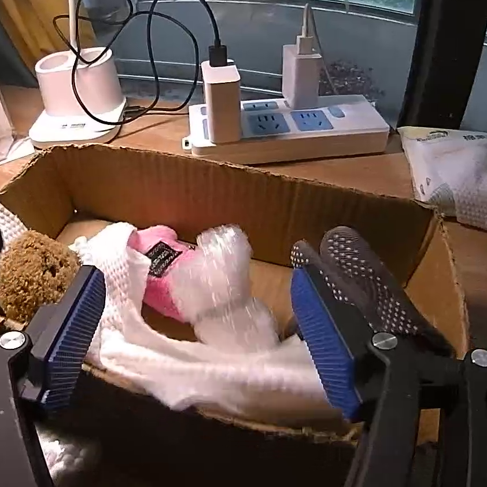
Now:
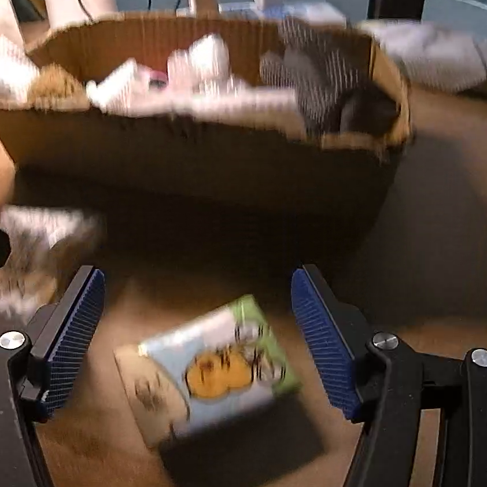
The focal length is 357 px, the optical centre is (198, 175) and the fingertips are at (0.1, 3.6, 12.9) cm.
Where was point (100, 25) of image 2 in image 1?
[91, 149]
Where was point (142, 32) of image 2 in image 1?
[143, 169]
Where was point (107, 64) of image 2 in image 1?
[102, 195]
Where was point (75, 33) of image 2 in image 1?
[61, 154]
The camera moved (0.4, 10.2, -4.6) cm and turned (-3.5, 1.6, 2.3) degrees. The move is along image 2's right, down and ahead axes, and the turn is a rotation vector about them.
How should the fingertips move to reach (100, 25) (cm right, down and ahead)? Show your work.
Same point in image 1: (91, 149)
Lens distortion: too large to triangulate
Depth ≈ 28.2 cm
Right of the camera ≈ -8.5 cm
Down from the camera ≈ -13.1 cm
From the fingertips = (right, down, depth) − fingertips = (-8.5, -13.1, 28.2) − (0.1, 3.6, 12.9) = (-8.6, -16.7, 15.3) cm
If I closed now, would that point be between the fingertips? no
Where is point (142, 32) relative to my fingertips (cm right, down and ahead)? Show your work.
Same point in image 1: (143, 169)
Lens distortion: too large to triangulate
Depth ≈ 27.6 cm
Right of the camera ≈ -4.6 cm
Down from the camera ≈ -11.9 cm
From the fingertips = (right, down, depth) − fingertips = (-4.6, -11.9, 27.6) − (0.1, 3.6, 12.9) = (-4.7, -15.5, 14.7) cm
If I closed now, would that point be between the fingertips? no
